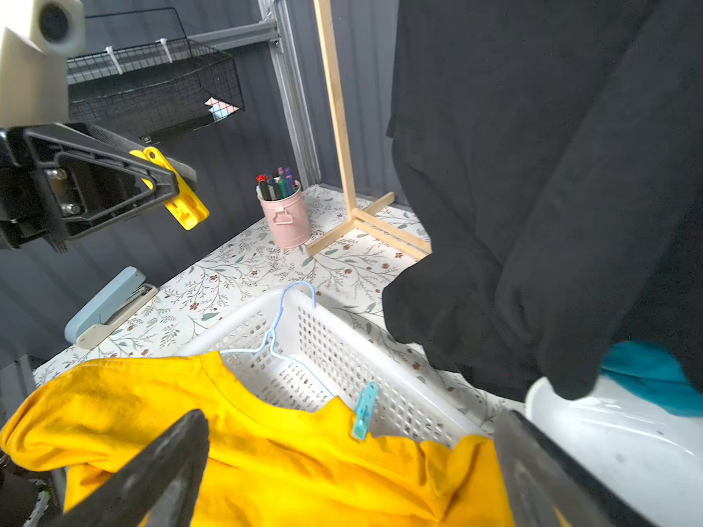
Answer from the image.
Comparing the pale blue stapler @ (106, 306) and the teal clothespin @ (365, 409), the more distant object is the pale blue stapler.
The distance of the pale blue stapler @ (106, 306) from the teal clothespin @ (365, 409) is about 21 inches.
The range from the camera to the spot at (450, 475) is 10 inches.
Of the spot at (304, 55) and the spot at (523, 500), the shallower in depth is the spot at (523, 500).
Of the pair the spot at (88, 139) and the spot at (447, 463), the one farther out is the spot at (447, 463).
Judging by eye, the spot at (30, 151) is 7 inches from the camera.
The z-distance from the camera to the spot at (319, 421) is 12 inches.
Taking depth into account, the spot at (523, 500) and the spot at (304, 55) are 33 inches apart.
